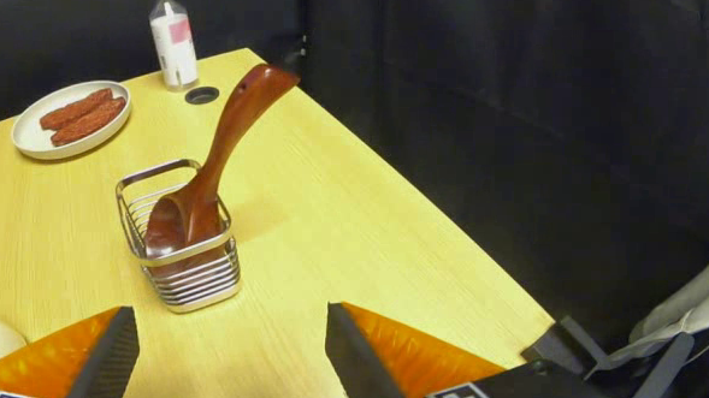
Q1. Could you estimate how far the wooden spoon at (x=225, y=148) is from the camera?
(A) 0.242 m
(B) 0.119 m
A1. (A)

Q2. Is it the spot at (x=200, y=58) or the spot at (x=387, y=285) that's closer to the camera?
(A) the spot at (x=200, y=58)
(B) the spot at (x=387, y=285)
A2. (B)

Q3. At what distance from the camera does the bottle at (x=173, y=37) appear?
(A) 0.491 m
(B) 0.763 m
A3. (A)

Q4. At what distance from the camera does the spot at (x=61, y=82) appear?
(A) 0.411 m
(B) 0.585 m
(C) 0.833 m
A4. (B)

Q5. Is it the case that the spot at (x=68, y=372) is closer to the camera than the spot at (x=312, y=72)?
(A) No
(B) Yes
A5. (B)

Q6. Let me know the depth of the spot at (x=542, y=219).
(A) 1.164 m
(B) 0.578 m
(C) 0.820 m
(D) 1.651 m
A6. (C)

